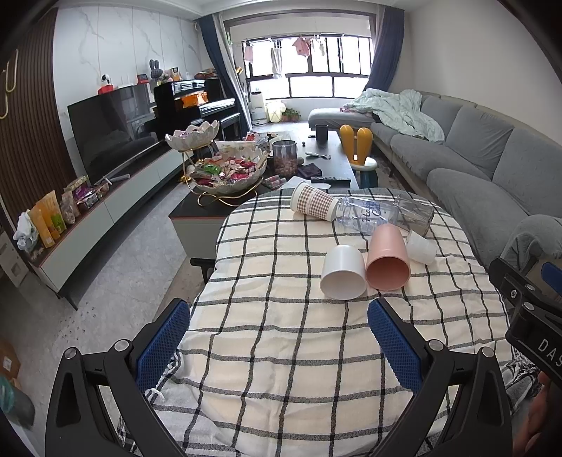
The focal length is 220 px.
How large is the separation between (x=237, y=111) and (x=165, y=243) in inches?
100.08

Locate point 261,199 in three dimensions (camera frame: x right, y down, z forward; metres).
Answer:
(-0.044, -0.104, 0.557)

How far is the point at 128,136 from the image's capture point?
151.1cm

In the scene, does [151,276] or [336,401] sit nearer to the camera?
[336,401]

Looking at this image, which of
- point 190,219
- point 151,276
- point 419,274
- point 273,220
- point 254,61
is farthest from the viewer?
point 254,61

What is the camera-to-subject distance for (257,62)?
10.780 ft

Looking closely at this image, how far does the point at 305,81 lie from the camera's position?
3637 mm

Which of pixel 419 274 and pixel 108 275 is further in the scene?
pixel 108 275

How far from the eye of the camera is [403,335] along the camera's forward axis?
7.1cm

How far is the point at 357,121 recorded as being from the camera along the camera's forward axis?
6.710ft

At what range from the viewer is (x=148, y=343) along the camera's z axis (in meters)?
0.064

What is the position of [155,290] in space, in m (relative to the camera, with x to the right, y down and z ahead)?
(-0.638, 0.264, 0.968)

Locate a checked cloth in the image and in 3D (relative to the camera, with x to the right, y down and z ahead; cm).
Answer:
[281,351], at (0.4, 14.7, 25.7)

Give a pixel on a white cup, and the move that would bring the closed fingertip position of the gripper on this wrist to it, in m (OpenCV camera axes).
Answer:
(342, 272), offset (0.085, 0.010, 0.148)

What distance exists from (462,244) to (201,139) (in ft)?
2.557

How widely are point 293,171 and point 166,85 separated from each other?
2018 millimetres

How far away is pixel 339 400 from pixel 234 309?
0.658ft

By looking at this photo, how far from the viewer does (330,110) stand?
2387 millimetres

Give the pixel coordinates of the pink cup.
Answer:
(387,258)

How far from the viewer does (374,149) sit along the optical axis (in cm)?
212.8
